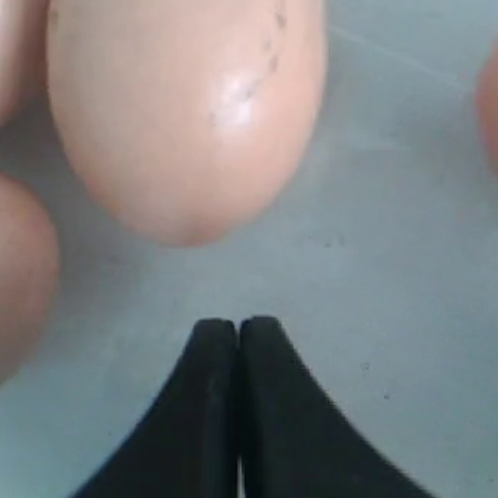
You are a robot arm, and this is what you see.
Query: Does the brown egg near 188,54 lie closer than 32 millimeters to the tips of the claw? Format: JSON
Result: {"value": false}
